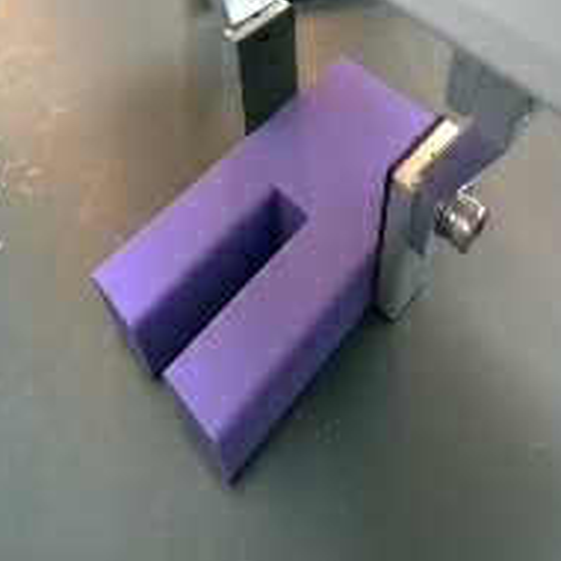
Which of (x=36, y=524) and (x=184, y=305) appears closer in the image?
(x=36, y=524)

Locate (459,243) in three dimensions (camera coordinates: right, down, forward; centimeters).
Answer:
(4.5, -0.7, 11.3)

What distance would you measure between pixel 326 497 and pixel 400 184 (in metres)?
0.06

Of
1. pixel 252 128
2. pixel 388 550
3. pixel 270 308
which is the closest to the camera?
pixel 388 550

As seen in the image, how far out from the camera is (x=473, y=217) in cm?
11.0

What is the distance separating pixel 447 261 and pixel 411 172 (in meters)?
0.04

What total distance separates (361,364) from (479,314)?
37 millimetres

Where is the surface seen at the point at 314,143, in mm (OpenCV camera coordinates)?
(11, -34, 152)

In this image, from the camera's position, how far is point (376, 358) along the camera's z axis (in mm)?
127

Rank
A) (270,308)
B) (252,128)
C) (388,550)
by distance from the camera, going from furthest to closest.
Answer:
(252,128) > (270,308) > (388,550)

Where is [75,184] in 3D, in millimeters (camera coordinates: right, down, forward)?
(-74, -26, 172)

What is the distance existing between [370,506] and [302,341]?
35mm

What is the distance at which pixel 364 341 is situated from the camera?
0.429 ft

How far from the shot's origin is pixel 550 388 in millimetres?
118

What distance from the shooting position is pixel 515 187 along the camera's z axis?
0.15m

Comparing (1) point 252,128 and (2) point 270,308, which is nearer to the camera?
(2) point 270,308

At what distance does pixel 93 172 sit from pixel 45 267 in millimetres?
34

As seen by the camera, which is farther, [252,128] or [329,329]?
[252,128]

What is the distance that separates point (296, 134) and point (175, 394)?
0.08 meters

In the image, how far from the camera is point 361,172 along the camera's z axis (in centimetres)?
14.5

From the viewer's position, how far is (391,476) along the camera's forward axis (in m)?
0.11

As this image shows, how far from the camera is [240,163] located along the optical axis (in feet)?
0.49

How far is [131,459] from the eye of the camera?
0.12m
